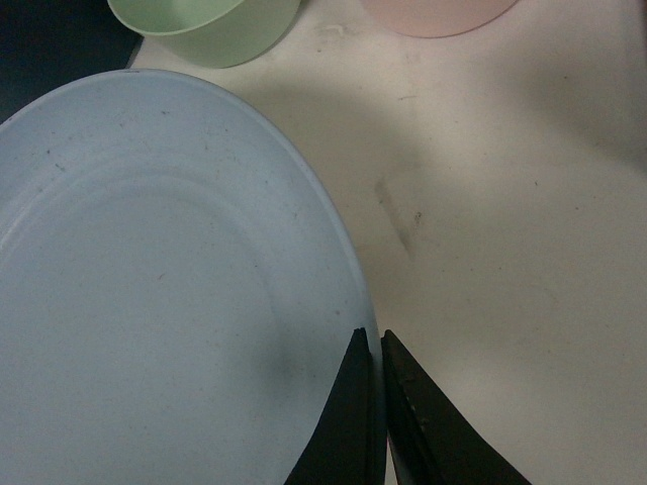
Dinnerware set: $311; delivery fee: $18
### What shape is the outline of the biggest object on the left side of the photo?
Round, like a circle

### What's the depth of the point at (x=253, y=59) in this frame?
24.2 centimetres

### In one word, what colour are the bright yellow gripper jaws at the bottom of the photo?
Black

### At what distance from the camera does the point at (x=380, y=28) appear?
22.0 centimetres

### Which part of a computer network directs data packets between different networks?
A router

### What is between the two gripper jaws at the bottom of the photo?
The edge of a plate

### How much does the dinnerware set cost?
$311

### Looking at this photo, what's the depth of the plate at (x=152, y=303)?
14.4 centimetres

